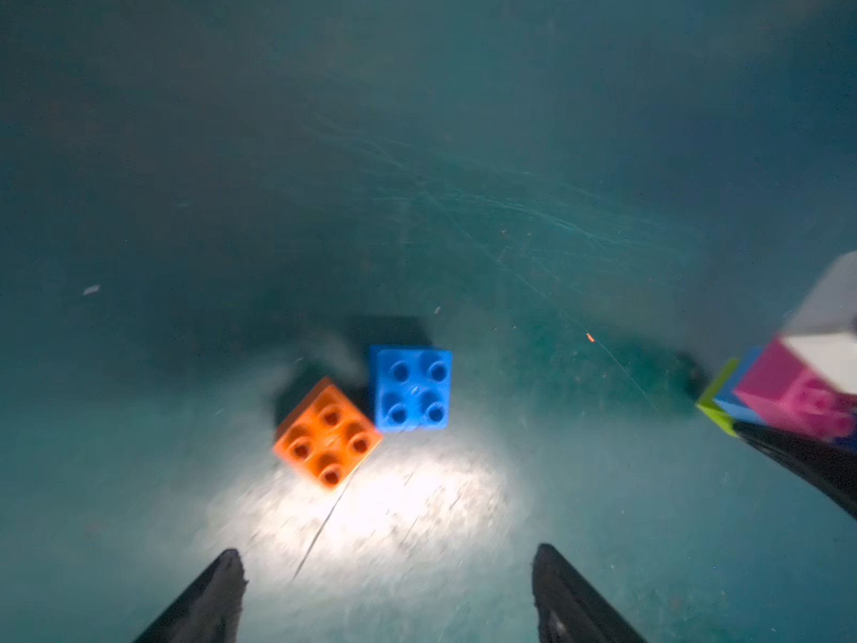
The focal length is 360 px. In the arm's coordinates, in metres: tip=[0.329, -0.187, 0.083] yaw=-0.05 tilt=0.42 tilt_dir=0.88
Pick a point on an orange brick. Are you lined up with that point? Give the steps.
Orange brick: at (327, 433)
Going straight down, the gripper lands at: (355, 456)
Offset right in the picture ≈ -0.010 m
Offset up in the picture ≈ 0.009 m
Picture right, in the arm's axes = (cos(yaw), sin(yaw)) = (cos(-0.05), sin(-0.05)) = (0.999, -0.050)
Picture up, in the arm's axes = (-sin(yaw), cos(yaw)) = (0.050, 0.999)
Move = offset right · picture right + offset up · picture up = -0.010 · (0.999, -0.050) + 0.009 · (0.050, 0.999) = (-0.010, 0.009) m
New position = tip + move = (0.329, -0.187) + (-0.010, 0.009) = (0.319, -0.178) m
Length of the move = √((-0.010)² + 0.009²) = 0.013 m
Lined up (within 0.02 m)? 0.013 < 0.02, so yes
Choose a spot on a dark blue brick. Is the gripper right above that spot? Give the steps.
Dark blue brick: at (411, 387)
Going straight down, the gripper lands at: (355, 456)
Offset right in the picture ≈ 0.023 m
Offset up in the picture ≈ 0.025 m
Picture right, in the arm's axes = (cos(yaw), sin(yaw)) = (cos(-0.05), sin(-0.05)) = (0.999, -0.050)
Picture up, in the arm's axes = (-sin(yaw), cos(yaw)) = (0.050, 0.999)
Move = offset right · picture right + offset up · picture up = 0.023 · (0.999, -0.050) + 0.025 · (0.050, 0.999) = (0.024, 0.024) m
New position = tip + move = (0.329, -0.187) + (0.024, 0.024) = (0.353, -0.163) m
Length of the move = √(0.024² + 0.024²) = 0.034 m
Lined up (within 0.02 m)? 0.034 ≥ 0.02, so no
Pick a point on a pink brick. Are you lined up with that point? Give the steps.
Pink brick: at (791, 398)
Going straight down, the gripper lands at: (355, 456)
Offset right in the picture ≈ 0.176 m
Offset up in the picture ≈ 0.020 m
Picture right, in the arm's axes = (cos(yaw), sin(yaw)) = (cos(-0.05), sin(-0.05)) = (0.999, -0.050)
Picture up, in the arm's axes = (-sin(yaw), cos(yaw)) = (0.050, 0.999)
Move = offset right · picture right + offset up · picture up = 0.176 · (0.999, -0.050) + 0.020 · (0.050, 0.999) = (0.177, 0.011) m
New position = tip + move = (0.329, -0.187) + (0.177, 0.011) = (0.506, -0.176) m
Length of the move = √(0.177² + 0.011²) = 0.177 m
Lined up (within 0.02 m)? 0.177 ≥ 0.02, so no
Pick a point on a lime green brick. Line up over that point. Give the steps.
Lime green brick: at (714, 401)
Going straight down, the gripper lands at: (355, 456)
Offset right in the picture ≈ 0.195 m
Offset up in the picture ≈ 0.006 m
Picture right, in the arm's axes = (cos(yaw), sin(yaw)) = (cos(-0.05), sin(-0.05)) = (0.999, -0.050)
Picture up, in the arm's axes = (-sin(yaw), cos(yaw)) = (0.050, 0.999)
Move = offset right · picture right + offset up · picture up = 0.195 · (0.999, -0.050) + 0.006 · (0.050, 0.999) = (0.195, -0.004) m
New position = tip + move = (0.329, -0.187) + (0.195, -0.004) = (0.524, -0.191) m
Length of the move = √(0.195² + (-0.004)²) = 0.195 m
Lined up before moving (within 0.02 m)? 0.195 ≥ 0.02, so no
